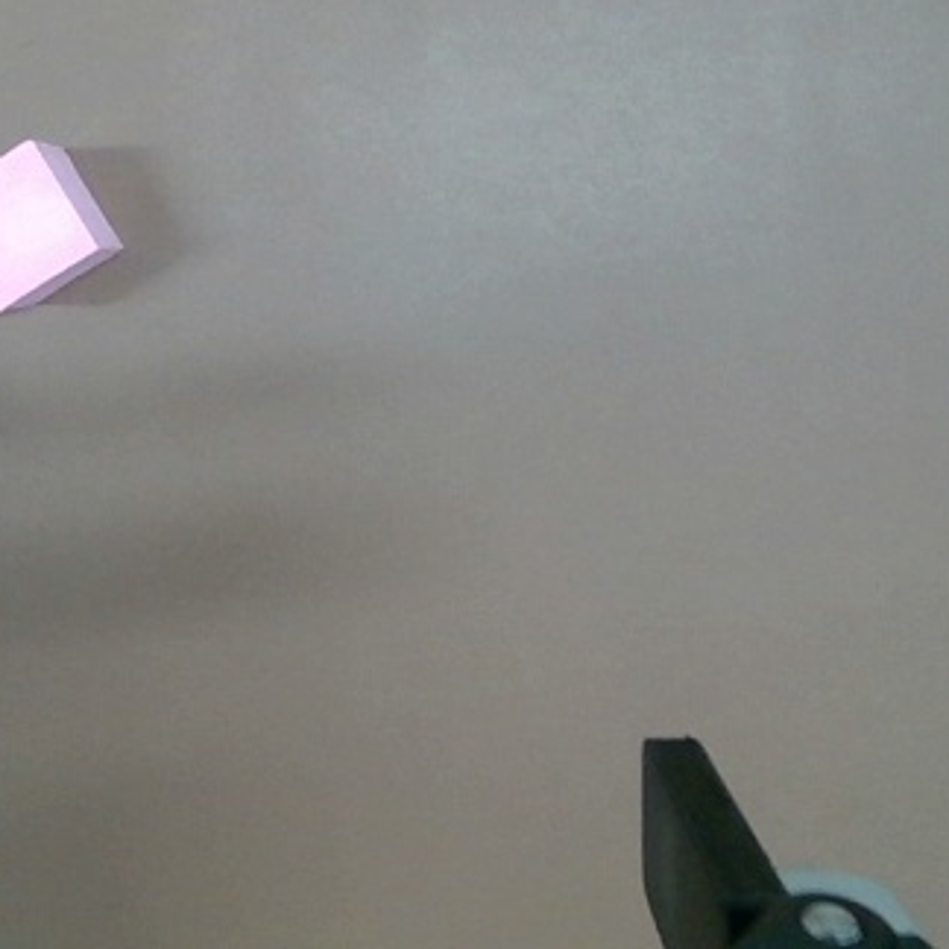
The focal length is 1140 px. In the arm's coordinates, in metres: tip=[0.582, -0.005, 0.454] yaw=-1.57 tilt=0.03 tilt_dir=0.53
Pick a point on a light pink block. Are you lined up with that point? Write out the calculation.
Light pink block: at (24, 224)
Spot straight below the gripper: (375, 381)
Gap right in the picture ≈ -0.169 m
Gap up in the picture ≈ 0.086 m
Picture right, in the arm's axes = (cos(yaw), sin(yaw)) = (cos(-1.57), sin(-1.57)) = (0.001, -1.000)
Picture up, in the arm's axes = (-sin(yaw), cos(yaw)) = (1.000, 0.001)
Move = gap right × picture right + gap up × picture up = -0.169 × (0.001, -1.000) + 0.086 × (1.000, 0.001) = (0.086, 0.169) m
Target = tip + move = (0.582, -0.005) + (0.086, 0.169) = (0.668, 0.164) m
Distance to move = √(0.086² + 0.169²) = 0.190 m
Lined up (within 0.02 m)? 0.190 ≥ 0.02, so no
